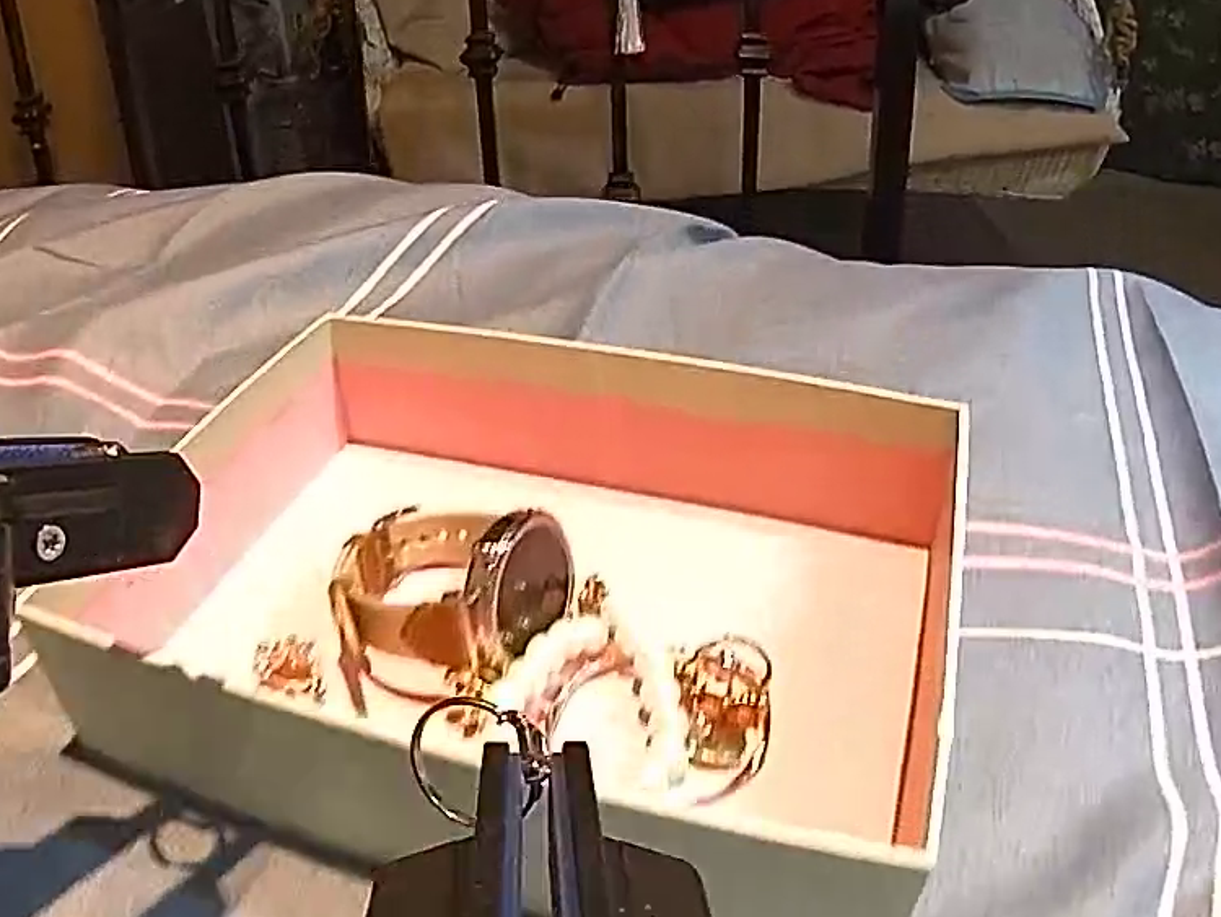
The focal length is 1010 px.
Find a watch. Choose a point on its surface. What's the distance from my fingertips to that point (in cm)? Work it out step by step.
Where the fingertips would meet: at (532, 790), depth ≈ 12.9 cm
Watch: at (513, 559), depth ≈ 23.8 cm
Forward = object depth − fingertip depth = 23.8 − 12.9 = 10.9 cm
Right of the fingertips ≈ -0.4 cm
Down from the fingertips ≈ -2.6 cm
Straight-line distance = √(forward² + right² + down²) = √(10.9² + (-0.4)² + (-2.6)²) = 11.2 cm
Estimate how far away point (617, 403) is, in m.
0.290
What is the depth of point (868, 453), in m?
0.268
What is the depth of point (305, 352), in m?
0.304
